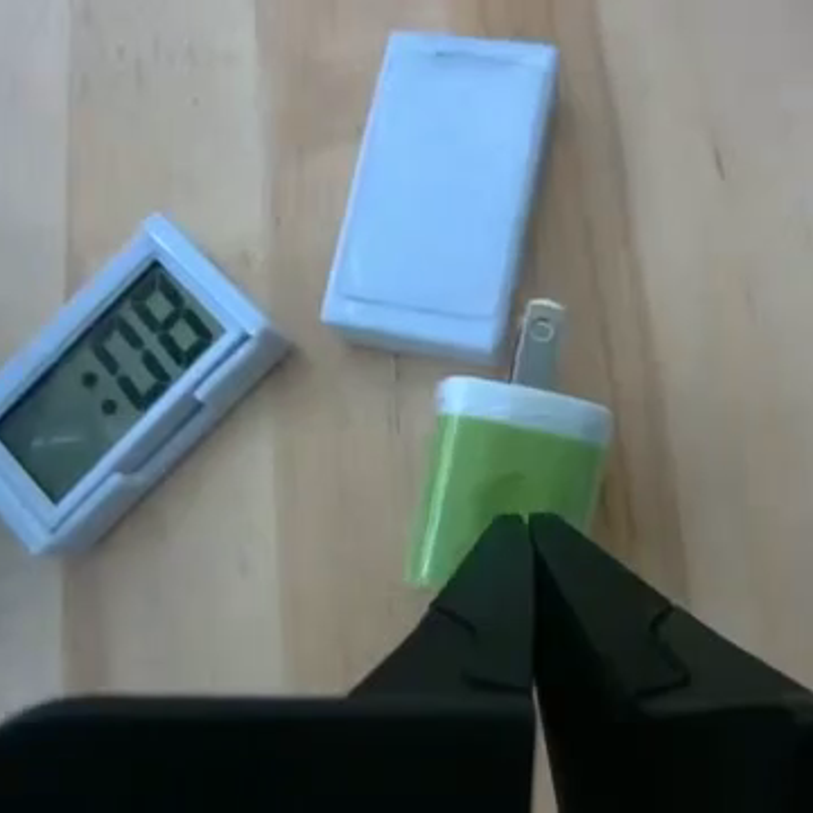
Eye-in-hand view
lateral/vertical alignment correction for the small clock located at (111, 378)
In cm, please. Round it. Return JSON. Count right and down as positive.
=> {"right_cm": -8, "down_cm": -1}
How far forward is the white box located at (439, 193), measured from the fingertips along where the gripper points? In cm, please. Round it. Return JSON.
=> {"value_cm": 4}
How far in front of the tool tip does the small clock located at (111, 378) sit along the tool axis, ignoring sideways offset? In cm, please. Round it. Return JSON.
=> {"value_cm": 4}
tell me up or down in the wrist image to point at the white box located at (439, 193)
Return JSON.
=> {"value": "up"}
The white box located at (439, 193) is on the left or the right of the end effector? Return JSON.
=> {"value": "left"}
